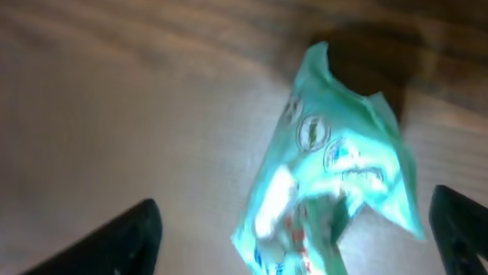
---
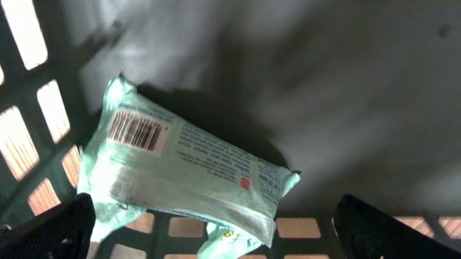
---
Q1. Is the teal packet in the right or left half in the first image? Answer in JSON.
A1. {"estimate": "right"}

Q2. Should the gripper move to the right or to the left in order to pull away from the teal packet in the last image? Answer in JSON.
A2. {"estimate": "right"}

